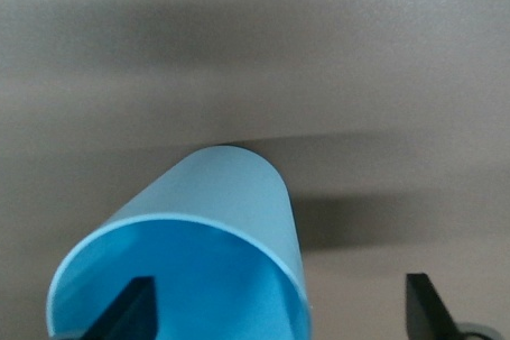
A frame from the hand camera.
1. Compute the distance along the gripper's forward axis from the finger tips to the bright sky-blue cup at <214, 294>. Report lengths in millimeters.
17 millimeters
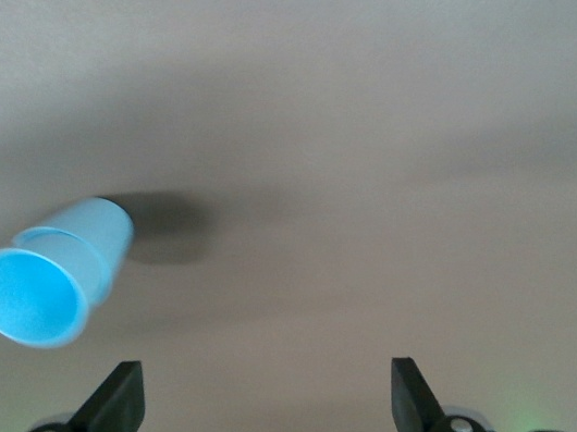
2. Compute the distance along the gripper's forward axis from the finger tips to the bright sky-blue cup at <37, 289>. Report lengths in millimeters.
149 millimeters
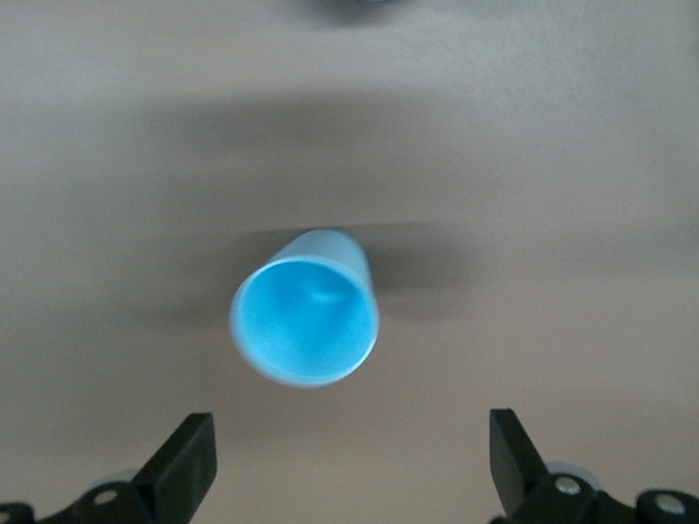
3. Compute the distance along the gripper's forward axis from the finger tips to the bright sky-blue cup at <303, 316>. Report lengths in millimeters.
154 millimeters
